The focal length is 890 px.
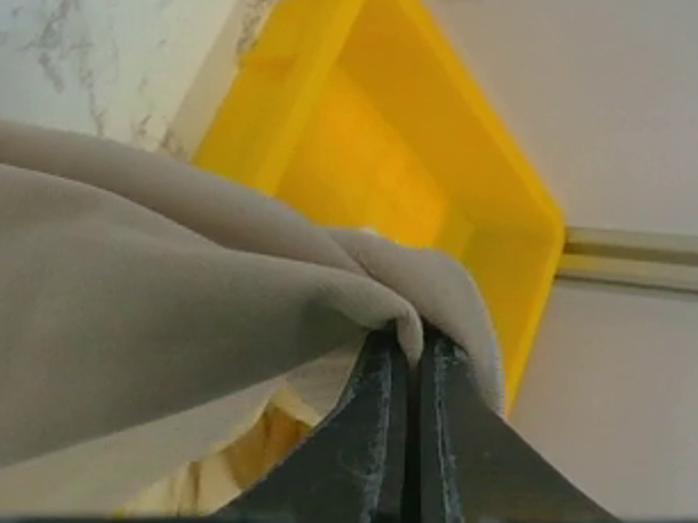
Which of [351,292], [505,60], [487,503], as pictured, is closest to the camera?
[487,503]

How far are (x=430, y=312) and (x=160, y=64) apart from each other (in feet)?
0.902

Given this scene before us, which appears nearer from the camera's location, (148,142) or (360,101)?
(148,142)

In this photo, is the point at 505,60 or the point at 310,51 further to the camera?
the point at 505,60

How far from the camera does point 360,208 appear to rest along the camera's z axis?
0.484 meters

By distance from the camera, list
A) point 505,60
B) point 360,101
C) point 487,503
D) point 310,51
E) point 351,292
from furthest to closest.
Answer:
point 360,101, point 505,60, point 310,51, point 351,292, point 487,503

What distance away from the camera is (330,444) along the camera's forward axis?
97mm

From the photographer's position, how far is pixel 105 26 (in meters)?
0.356

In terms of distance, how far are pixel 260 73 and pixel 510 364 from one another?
0.749 feet

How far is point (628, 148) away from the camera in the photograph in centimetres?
45.1

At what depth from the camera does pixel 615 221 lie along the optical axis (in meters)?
0.526

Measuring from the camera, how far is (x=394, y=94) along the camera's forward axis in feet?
1.512

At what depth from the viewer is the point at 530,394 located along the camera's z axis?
54.0 cm

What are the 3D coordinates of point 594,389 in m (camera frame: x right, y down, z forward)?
(0.145, 0.076, 0.518)

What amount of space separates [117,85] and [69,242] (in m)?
0.211

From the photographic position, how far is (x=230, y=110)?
396 millimetres

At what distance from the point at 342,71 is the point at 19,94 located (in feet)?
0.567

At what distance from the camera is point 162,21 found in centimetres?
37.7

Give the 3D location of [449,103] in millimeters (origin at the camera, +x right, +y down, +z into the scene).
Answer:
(52, -82, 456)

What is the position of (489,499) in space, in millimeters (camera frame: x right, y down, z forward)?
(13, 21, 80)

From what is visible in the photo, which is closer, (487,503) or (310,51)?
(487,503)

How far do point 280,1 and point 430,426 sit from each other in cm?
35.2
